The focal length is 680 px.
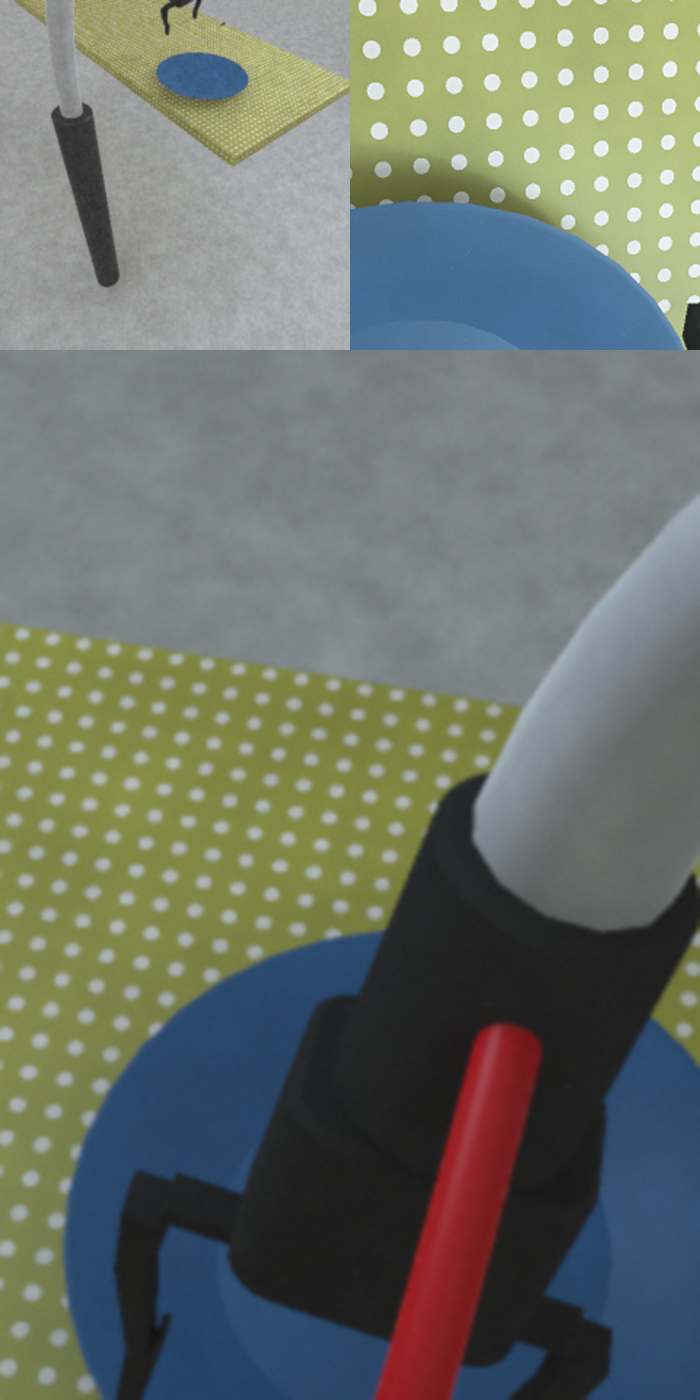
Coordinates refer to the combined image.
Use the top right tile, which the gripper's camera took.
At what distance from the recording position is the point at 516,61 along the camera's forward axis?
25.4 centimetres

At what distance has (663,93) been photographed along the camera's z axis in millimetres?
274

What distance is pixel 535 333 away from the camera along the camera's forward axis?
271 mm

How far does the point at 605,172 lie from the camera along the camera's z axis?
273 mm

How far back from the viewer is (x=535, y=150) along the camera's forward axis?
263 mm

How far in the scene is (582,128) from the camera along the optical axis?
0.267 meters

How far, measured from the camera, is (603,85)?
0.266 m

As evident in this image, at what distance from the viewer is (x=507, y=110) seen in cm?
25.7
